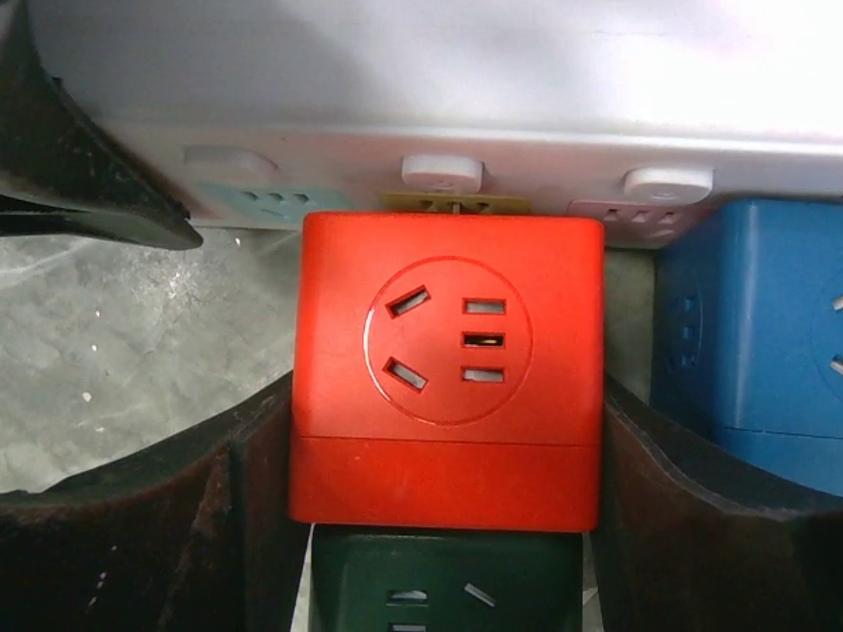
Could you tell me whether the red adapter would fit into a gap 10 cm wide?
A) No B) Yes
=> B
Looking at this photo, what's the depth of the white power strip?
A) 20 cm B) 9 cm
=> B
